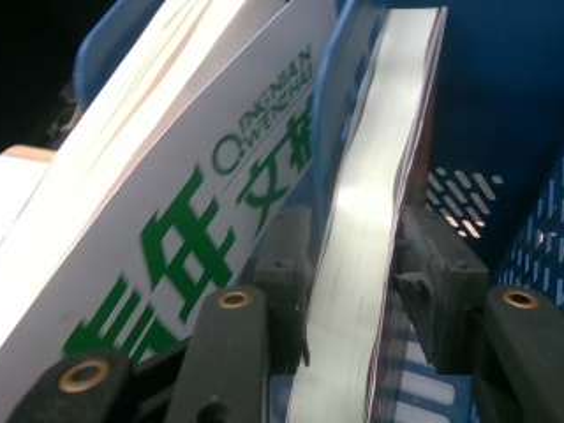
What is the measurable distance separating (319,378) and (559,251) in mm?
126

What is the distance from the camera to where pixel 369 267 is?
9.7 cm

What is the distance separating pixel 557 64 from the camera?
144mm

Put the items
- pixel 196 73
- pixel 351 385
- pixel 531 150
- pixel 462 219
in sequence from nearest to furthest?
pixel 351 385
pixel 196 73
pixel 531 150
pixel 462 219

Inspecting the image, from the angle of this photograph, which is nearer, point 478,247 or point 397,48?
point 397,48

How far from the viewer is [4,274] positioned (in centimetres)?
10.3

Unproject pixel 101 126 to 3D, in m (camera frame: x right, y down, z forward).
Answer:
(-0.055, -0.026, 0.123)

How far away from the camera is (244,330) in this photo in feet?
0.207

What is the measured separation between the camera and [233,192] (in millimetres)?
150

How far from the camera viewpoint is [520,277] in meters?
0.198

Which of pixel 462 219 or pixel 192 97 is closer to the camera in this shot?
pixel 192 97

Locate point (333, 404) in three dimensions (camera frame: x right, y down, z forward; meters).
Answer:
(0.010, 0.035, 0.069)

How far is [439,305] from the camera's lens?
0.073m

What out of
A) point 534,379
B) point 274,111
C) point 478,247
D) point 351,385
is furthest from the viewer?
point 478,247

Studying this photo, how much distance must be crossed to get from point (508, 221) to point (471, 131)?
9.0cm

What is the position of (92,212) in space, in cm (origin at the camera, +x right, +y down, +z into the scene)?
(-5.0, 0.0, 10.7)

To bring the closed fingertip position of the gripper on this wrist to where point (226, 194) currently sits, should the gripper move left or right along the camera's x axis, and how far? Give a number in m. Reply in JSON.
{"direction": "left", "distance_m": 0.040}

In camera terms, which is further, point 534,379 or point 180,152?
point 180,152

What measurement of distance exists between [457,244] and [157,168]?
0.283 ft

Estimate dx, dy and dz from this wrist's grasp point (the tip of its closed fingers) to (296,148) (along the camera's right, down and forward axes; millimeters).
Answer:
(-12, -35, 64)

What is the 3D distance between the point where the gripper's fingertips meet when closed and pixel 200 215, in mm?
55

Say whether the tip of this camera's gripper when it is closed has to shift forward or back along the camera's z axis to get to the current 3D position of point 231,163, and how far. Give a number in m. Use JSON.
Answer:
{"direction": "forward", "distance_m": 0.032}

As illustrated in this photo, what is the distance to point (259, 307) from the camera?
68 mm

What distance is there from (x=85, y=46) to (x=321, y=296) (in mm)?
113

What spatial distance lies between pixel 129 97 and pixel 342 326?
99mm

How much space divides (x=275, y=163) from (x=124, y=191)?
0.230 ft

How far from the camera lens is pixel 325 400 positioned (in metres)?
0.070
